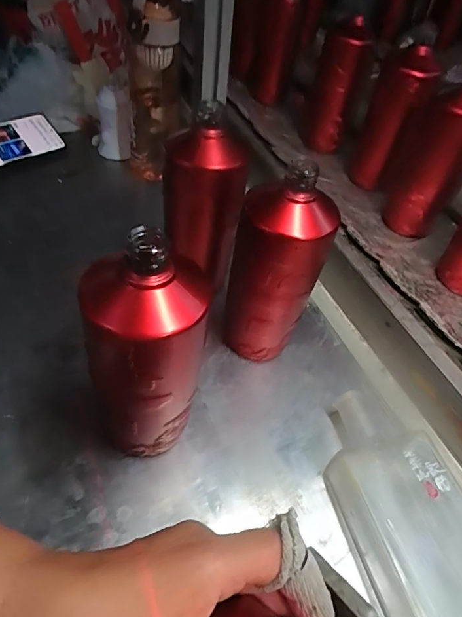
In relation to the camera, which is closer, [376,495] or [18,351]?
[376,495]

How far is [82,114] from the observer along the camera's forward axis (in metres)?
0.70

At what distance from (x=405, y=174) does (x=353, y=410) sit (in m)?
0.38

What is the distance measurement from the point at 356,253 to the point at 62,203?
15.79 inches

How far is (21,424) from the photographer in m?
0.37

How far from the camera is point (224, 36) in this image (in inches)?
23.39

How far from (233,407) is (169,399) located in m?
0.13

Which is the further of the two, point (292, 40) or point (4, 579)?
point (292, 40)

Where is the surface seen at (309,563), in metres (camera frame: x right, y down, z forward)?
(0.039, 0.125, 0.204)

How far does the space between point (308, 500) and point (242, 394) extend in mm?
116

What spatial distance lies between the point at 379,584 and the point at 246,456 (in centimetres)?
13.9

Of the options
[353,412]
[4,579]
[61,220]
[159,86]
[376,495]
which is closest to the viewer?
[4,579]

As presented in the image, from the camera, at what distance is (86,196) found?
602mm

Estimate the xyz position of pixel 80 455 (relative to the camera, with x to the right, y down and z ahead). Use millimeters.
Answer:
(-131, 129, 364)

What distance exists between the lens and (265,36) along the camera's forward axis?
0.86 metres

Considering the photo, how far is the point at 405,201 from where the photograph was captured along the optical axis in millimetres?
575

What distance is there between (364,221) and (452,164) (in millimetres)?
127

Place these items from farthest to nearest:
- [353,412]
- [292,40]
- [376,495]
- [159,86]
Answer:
[292,40] > [159,86] > [353,412] > [376,495]

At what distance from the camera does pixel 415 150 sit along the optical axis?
1.907ft

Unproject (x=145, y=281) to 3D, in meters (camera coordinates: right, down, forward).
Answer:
(-0.049, -0.016, 0.239)

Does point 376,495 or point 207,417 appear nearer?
point 376,495

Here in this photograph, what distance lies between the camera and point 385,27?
126.2 cm

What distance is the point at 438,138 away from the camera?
20.71 inches
